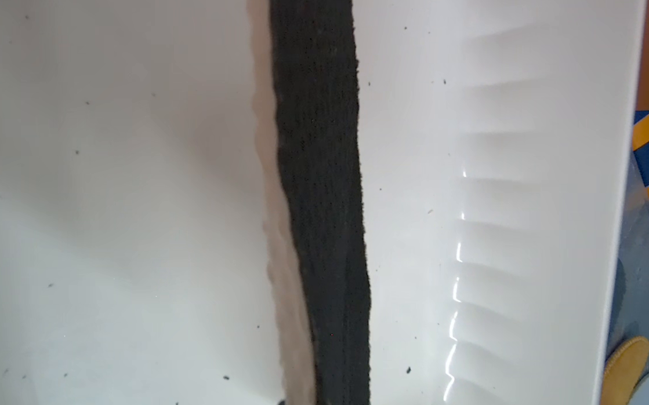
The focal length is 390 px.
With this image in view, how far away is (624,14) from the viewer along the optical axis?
15.5 cm

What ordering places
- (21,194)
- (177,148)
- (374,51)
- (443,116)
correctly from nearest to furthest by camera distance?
(21,194) < (177,148) < (374,51) < (443,116)

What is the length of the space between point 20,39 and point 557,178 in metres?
0.207

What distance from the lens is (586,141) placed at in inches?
6.73

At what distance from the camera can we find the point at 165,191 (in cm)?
12.8

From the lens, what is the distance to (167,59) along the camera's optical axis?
0.123m

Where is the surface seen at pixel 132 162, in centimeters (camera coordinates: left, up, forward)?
(6.2, 1.2, 12.1)

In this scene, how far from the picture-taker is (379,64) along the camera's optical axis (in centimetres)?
17.3

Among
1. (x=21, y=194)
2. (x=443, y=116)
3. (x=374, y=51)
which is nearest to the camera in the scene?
(x=21, y=194)

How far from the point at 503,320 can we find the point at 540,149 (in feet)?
0.279

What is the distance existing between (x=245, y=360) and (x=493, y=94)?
16.3 centimetres

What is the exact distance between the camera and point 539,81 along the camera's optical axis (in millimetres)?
181

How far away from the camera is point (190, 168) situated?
132mm

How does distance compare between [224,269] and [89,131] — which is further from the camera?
[224,269]

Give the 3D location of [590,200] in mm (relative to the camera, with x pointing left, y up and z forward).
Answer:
(-114, 1, 173)

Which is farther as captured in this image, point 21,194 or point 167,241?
point 167,241

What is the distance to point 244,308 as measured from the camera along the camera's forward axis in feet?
0.494

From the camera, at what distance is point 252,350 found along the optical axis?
15.6 cm

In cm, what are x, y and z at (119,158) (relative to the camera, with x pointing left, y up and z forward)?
(6.5, 1.3, 11.9)

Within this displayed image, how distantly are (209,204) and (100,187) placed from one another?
0.035 meters

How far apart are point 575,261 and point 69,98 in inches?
8.14

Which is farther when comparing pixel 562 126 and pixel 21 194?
pixel 562 126

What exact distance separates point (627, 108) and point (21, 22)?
0.210 metres
